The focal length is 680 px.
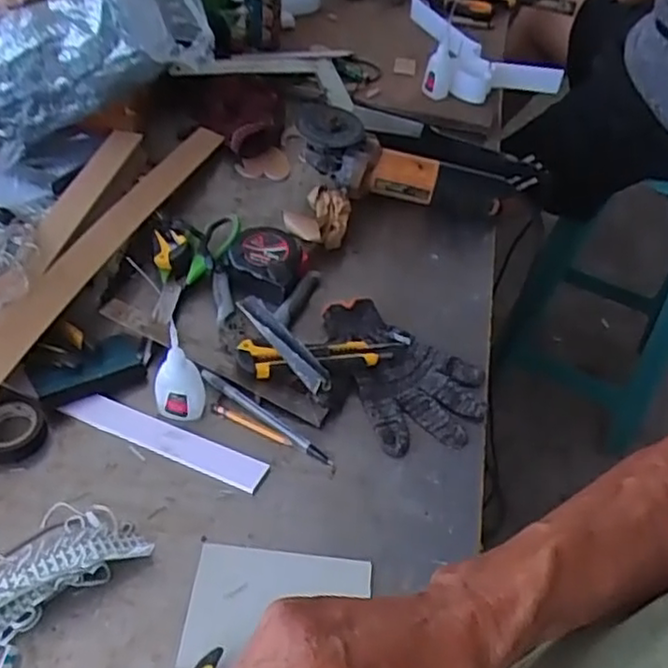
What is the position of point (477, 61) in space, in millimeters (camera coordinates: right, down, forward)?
(225, -427, 1065)

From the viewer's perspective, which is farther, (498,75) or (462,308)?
(498,75)

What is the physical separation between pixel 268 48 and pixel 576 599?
1.00 m

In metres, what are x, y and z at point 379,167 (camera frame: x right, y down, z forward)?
(0.057, -0.209, 0.855)

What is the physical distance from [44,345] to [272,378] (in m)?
0.22

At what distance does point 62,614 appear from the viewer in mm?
514

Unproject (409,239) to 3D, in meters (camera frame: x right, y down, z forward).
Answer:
(0.094, -0.119, 0.851)

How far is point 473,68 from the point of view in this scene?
1.07 m

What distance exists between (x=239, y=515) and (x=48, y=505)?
0.521 ft

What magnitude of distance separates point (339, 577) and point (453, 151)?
1.952 feet

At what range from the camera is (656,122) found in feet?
3.49

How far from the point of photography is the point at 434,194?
868 mm

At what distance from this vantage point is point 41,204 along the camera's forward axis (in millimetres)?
815

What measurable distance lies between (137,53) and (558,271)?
1.22m

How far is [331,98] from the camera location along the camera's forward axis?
41.43 inches

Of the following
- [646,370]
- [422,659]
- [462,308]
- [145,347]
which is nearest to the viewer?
[422,659]

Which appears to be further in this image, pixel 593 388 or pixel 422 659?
pixel 593 388

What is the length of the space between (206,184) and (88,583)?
53.5 centimetres

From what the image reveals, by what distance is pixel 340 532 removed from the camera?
573 mm

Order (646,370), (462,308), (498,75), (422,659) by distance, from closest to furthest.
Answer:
1. (422,659)
2. (462,308)
3. (498,75)
4. (646,370)

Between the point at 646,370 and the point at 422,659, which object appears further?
the point at 646,370

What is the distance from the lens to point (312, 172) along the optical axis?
2.902ft

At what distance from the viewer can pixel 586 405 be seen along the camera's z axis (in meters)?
1.55
